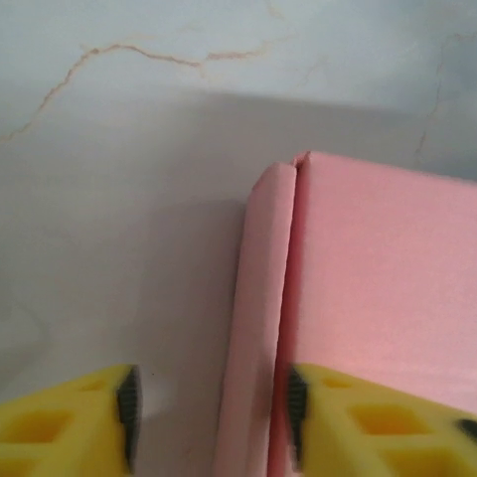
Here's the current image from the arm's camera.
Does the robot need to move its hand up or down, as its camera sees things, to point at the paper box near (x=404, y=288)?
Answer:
Up.
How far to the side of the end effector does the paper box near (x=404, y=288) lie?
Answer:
Right 2.2 in.
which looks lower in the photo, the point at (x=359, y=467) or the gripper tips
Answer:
The point at (x=359, y=467).
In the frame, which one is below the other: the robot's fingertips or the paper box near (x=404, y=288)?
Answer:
The robot's fingertips.
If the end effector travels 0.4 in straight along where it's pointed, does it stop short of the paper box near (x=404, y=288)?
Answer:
Yes.
